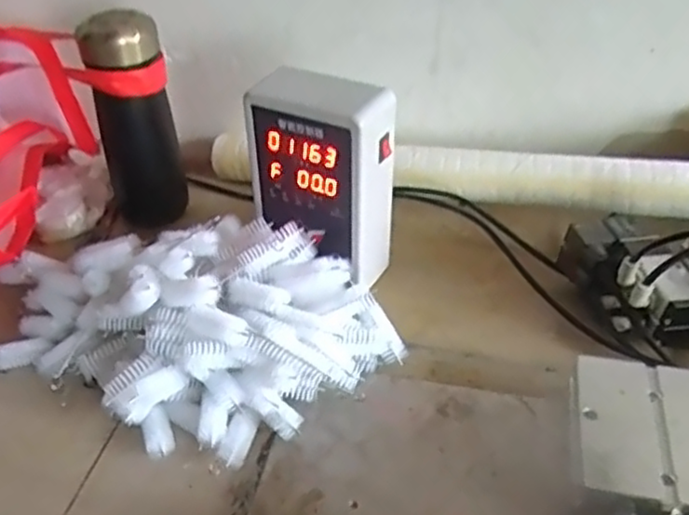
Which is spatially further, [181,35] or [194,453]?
[181,35]

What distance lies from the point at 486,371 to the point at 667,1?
368mm

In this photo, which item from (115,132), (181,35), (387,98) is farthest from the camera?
(181,35)

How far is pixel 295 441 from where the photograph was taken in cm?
48.4

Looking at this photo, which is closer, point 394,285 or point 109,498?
point 109,498

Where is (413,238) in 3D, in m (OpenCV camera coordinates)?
(0.070, -0.019, 0.699)

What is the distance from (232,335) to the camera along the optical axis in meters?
0.46

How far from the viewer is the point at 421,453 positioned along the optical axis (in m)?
0.47

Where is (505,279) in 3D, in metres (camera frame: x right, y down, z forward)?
(0.148, 0.021, 0.642)

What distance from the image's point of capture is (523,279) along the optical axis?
63.9cm

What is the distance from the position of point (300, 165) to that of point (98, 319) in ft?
0.66

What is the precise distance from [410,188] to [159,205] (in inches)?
10.62

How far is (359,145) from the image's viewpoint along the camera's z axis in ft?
1.70

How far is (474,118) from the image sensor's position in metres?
0.74

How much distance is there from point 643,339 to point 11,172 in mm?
662

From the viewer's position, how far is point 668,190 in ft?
2.06

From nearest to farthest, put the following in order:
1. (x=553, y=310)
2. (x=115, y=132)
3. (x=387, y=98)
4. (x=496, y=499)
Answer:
(x=496, y=499) → (x=387, y=98) → (x=553, y=310) → (x=115, y=132)

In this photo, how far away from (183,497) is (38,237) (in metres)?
0.35

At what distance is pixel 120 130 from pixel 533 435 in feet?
1.54

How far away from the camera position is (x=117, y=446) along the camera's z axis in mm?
491

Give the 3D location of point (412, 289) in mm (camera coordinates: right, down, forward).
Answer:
(63, 30, 643)

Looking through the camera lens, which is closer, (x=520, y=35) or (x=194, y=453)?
(x=194, y=453)

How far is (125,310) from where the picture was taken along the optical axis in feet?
1.66
